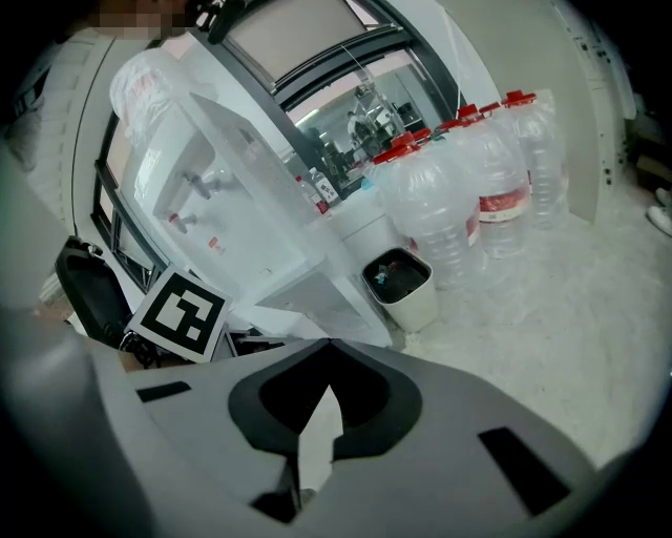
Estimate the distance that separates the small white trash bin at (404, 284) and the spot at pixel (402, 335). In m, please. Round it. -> Approximately 0.17 m.
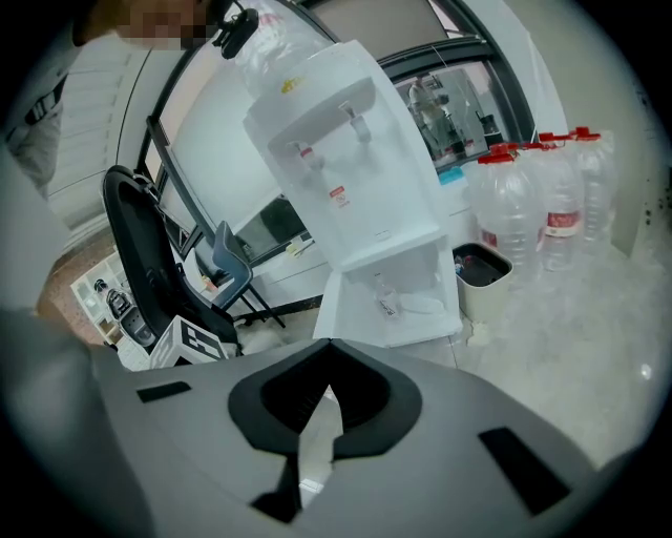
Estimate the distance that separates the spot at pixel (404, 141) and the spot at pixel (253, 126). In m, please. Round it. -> Approximately 0.31 m.
